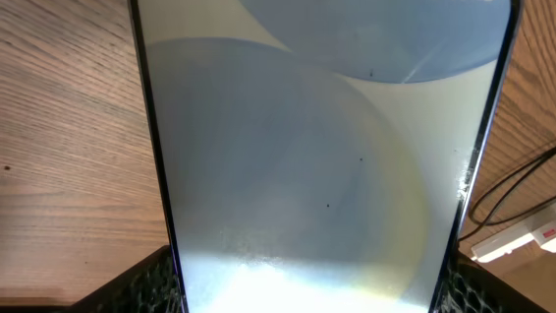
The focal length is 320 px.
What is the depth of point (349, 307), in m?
0.088
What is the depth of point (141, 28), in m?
0.062
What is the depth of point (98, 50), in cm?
15.4
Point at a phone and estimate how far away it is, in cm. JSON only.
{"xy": [321, 76], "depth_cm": 6.4}
